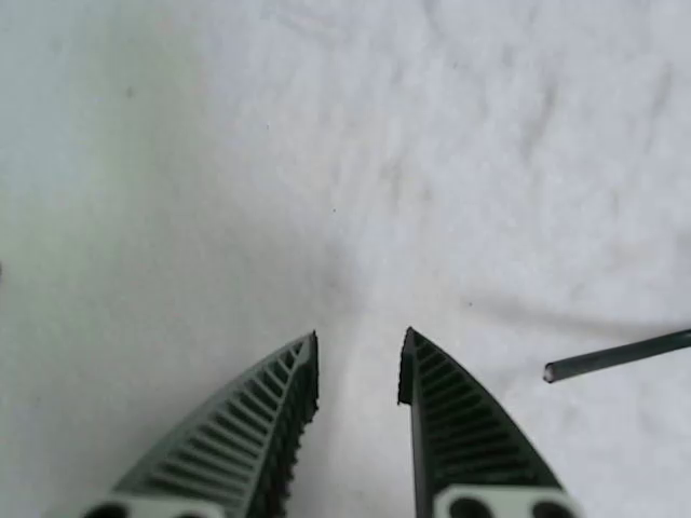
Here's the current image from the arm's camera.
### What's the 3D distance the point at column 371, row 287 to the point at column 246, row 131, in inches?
approximately 2.4 in

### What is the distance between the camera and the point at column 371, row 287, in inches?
approximately 5.8 in

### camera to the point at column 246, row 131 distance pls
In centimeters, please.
approximately 15.1 cm

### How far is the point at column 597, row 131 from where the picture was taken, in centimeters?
approximately 13.5 cm

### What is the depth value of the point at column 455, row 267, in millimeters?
approximately 143 mm

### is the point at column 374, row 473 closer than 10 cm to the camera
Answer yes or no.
no

